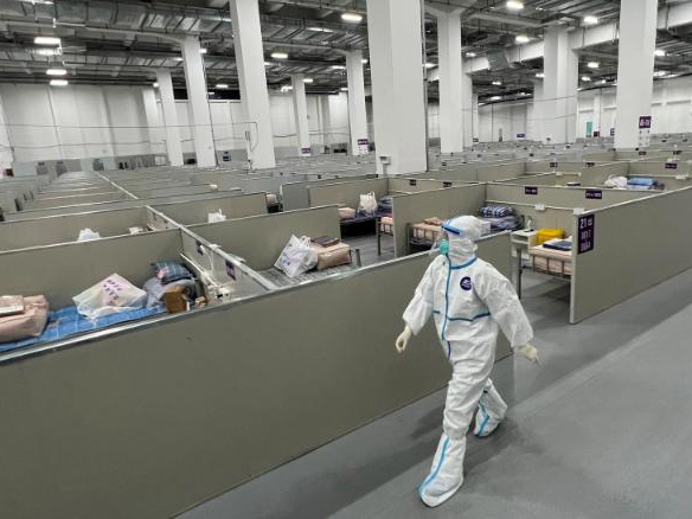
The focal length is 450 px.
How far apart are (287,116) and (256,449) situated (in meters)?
30.0

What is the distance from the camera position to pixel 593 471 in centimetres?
230

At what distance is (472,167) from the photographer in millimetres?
9085

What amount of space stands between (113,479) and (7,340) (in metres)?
2.03

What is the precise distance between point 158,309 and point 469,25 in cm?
1578

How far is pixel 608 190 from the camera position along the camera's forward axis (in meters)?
5.03

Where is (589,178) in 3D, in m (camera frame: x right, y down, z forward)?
(4.46, -1.49, 7.94)

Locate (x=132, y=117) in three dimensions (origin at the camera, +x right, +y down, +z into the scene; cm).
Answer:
(-1182, -789, 2621)

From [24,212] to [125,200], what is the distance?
4.72 feet

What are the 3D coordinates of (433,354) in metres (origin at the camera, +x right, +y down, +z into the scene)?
(0.61, 0.66, 3.10)

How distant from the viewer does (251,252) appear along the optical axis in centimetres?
518

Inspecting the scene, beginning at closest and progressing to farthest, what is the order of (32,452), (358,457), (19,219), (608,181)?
(32,452)
(358,457)
(19,219)
(608,181)

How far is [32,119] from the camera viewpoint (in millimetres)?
23878

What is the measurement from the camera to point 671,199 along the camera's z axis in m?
4.65

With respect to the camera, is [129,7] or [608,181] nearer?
[608,181]

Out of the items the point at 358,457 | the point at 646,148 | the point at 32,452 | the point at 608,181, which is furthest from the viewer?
the point at 646,148

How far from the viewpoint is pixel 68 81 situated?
938 inches

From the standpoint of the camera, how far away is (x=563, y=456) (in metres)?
2.43

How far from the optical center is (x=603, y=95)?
101 feet

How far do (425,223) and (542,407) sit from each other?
3.56 m

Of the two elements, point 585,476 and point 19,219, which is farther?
point 19,219

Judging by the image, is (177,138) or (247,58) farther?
(177,138)

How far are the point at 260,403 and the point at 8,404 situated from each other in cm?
104
